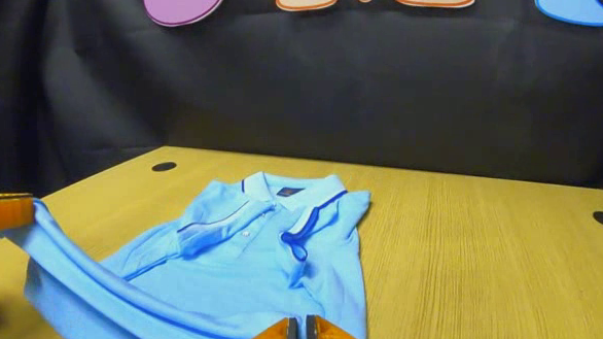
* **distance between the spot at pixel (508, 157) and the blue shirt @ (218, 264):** 558 mm
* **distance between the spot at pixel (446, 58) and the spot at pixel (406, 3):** 135 mm
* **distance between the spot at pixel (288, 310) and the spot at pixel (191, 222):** 212 mm
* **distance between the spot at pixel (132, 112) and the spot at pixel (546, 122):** 939 mm
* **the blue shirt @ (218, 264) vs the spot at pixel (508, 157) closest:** the blue shirt @ (218, 264)
